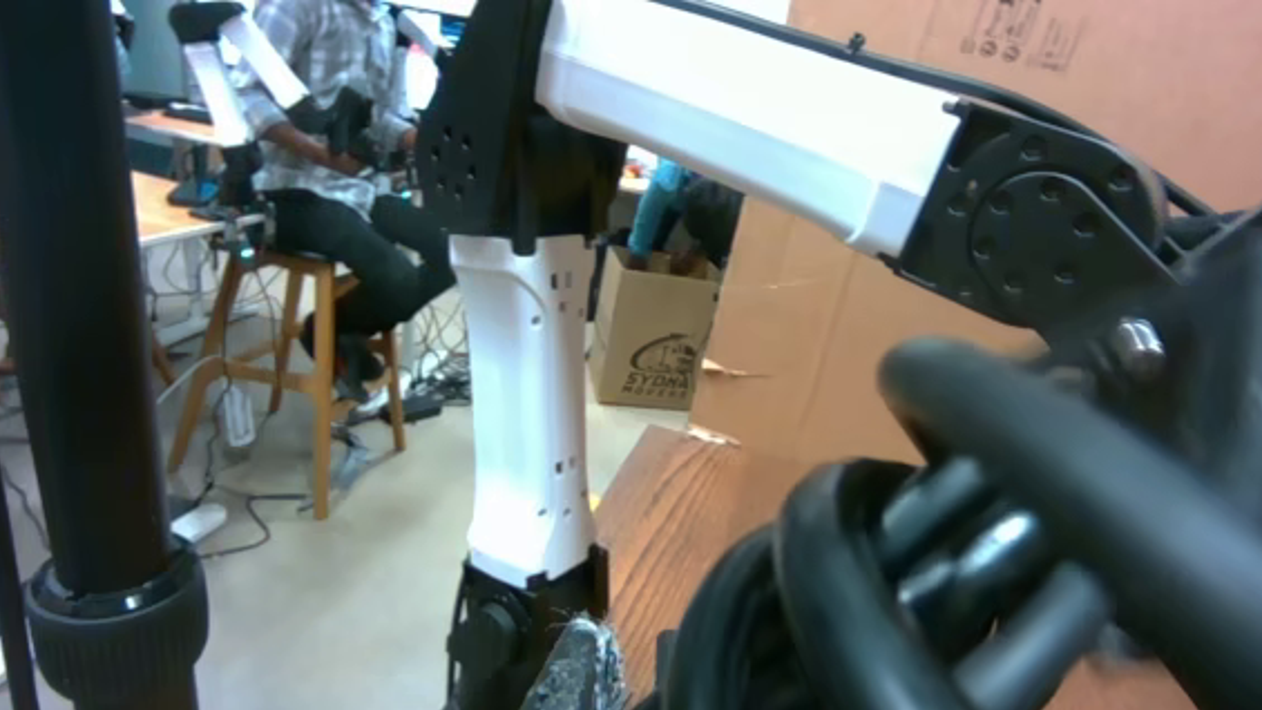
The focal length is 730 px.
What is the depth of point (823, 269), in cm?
90.3
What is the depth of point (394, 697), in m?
1.528
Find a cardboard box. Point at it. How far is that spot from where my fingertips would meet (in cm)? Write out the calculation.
Where the fingertips would meet: at (644, 664), depth ≈ 9.5 cm
Cardboard box: at (655, 304), depth ≈ 308.6 cm
Forward = object depth - fingertip depth = 308.6 - 9.5 = 299.1 cm
Right of the fingertips ≈ 4.0 cm
Down from the fingertips ≈ -43.3 cm
Total distance = sqrt(forward^2 + right^2 + down^2) = sqrt(299.1^2 + 4.0^2 + (-43.3)^2) = 302.2 cm
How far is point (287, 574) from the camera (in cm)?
178.8
